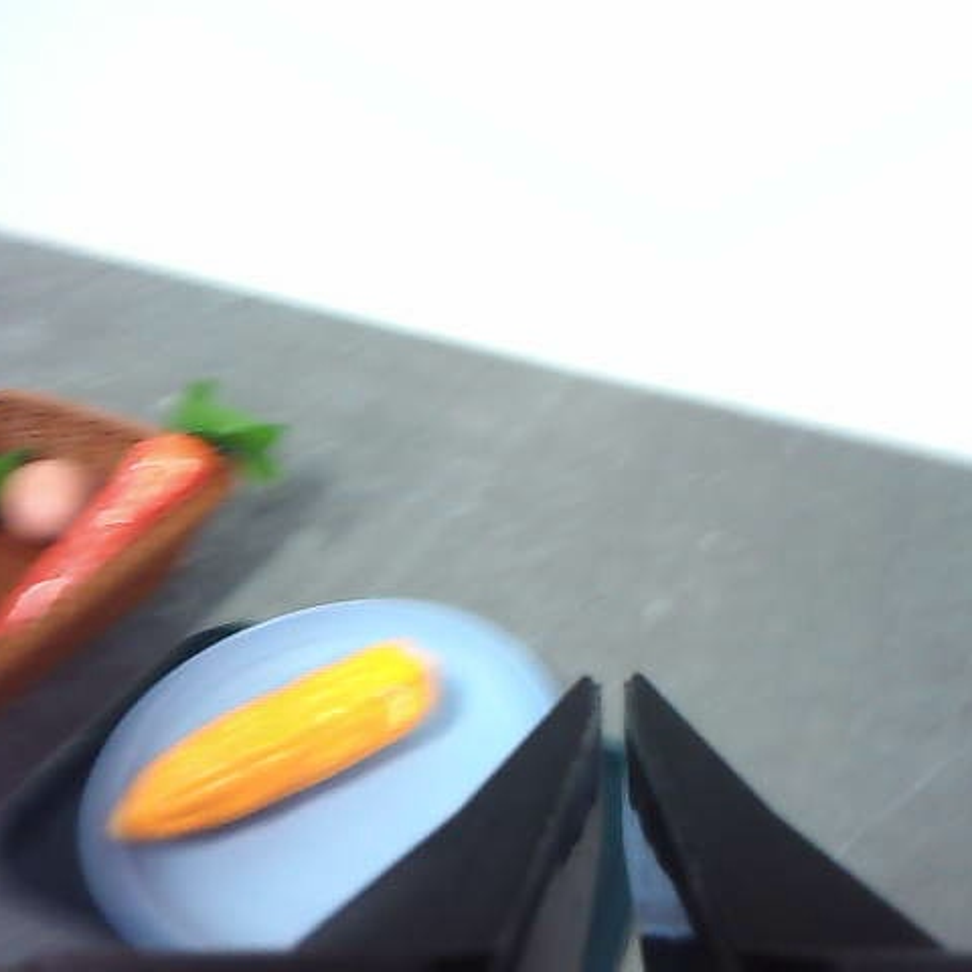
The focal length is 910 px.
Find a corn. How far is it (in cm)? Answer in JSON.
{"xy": [278, 740], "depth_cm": 39.2}
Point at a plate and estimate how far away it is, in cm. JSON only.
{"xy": [248, 863], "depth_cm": 38.6}
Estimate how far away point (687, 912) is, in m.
0.07
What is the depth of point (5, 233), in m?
0.91
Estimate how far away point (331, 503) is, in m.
0.61
